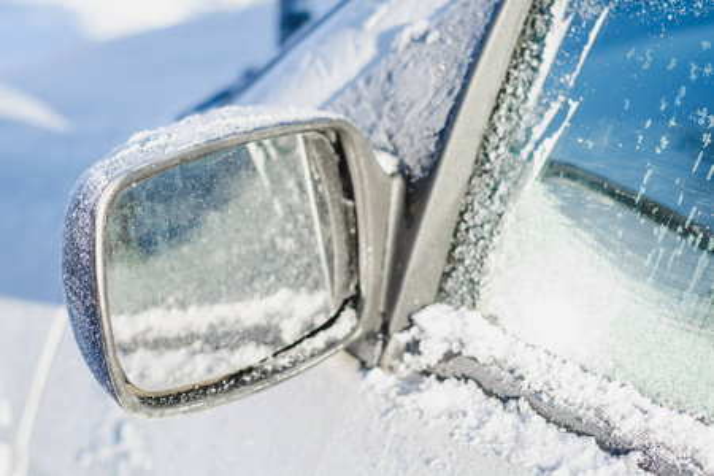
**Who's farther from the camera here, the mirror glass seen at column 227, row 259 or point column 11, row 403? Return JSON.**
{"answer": "point column 11, row 403"}

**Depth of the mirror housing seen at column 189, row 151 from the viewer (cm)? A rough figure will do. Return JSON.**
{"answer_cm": 61}

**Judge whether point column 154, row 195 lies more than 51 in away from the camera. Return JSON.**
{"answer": false}

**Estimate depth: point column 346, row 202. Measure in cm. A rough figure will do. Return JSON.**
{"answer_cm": 71}

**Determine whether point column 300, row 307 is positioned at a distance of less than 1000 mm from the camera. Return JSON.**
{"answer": true}

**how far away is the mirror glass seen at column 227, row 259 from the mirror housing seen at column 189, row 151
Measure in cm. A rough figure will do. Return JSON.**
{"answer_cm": 10}

